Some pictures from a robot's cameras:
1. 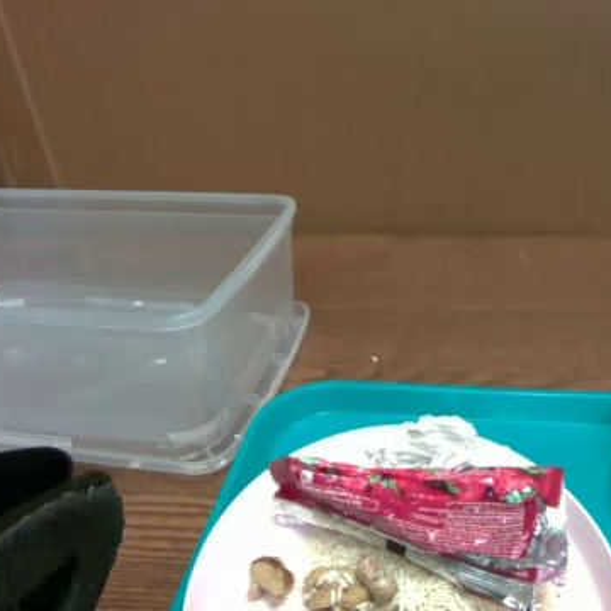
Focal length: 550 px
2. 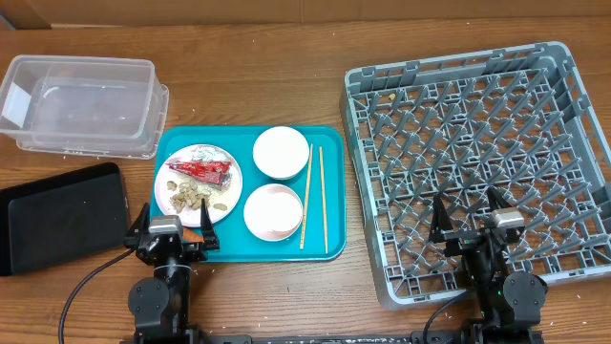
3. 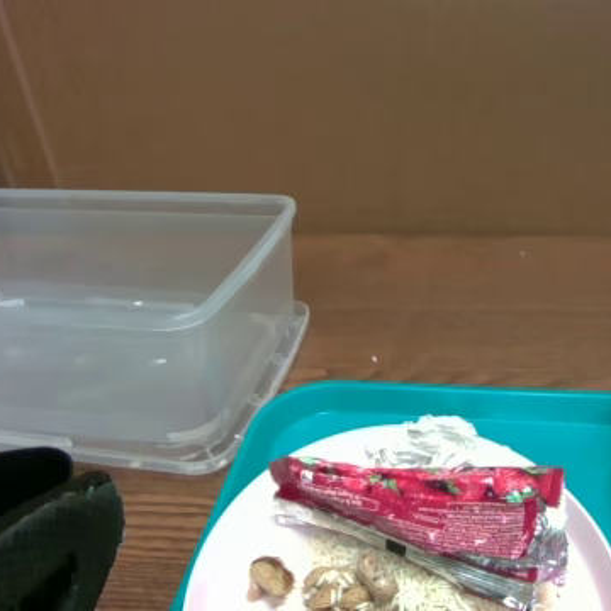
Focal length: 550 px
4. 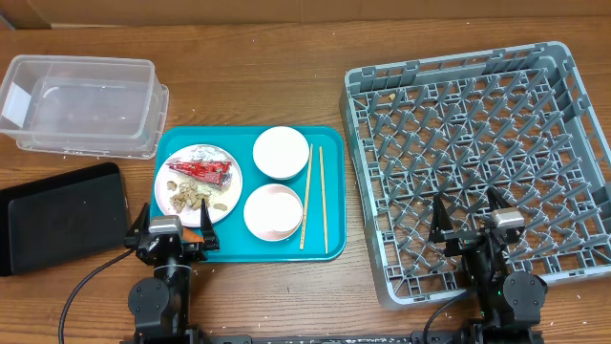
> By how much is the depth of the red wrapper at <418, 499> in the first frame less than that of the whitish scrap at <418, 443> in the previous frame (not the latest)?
4.1 centimeters
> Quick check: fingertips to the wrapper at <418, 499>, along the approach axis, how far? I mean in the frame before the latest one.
10.9 centimeters
